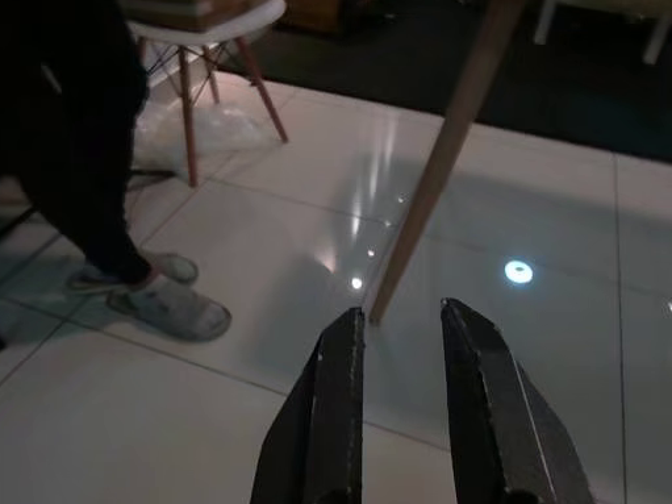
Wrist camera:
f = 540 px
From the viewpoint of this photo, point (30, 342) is 104.7 cm away.
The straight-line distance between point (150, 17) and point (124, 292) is 60.6 cm.
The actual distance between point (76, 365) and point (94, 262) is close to 19.6 cm.
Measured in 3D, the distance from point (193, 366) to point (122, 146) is 41.9 cm.
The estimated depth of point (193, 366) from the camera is 101.6 cm.
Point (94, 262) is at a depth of 99.4 cm.
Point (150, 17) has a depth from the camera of 119.3 cm.
